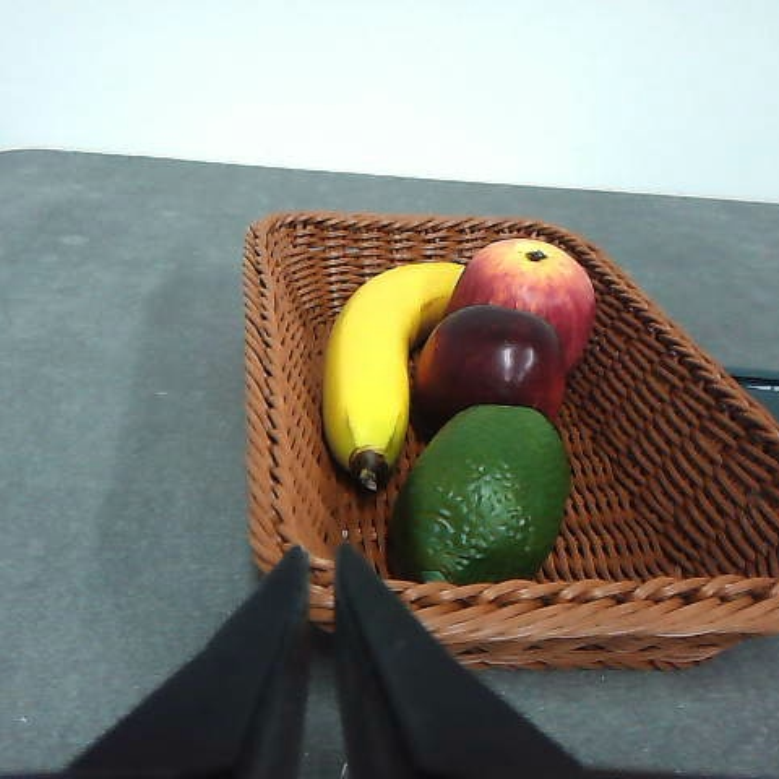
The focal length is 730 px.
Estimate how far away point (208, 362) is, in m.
0.393
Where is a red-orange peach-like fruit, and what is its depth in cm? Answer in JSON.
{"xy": [525, 281], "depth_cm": 33.4}
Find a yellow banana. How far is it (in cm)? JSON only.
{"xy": [374, 365], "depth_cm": 30.9}
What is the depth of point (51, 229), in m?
0.528
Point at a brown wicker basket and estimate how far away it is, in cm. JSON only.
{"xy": [279, 422], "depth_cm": 24.4}
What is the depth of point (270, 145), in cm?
68.3
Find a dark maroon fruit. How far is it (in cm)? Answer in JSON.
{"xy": [492, 362], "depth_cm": 29.3}
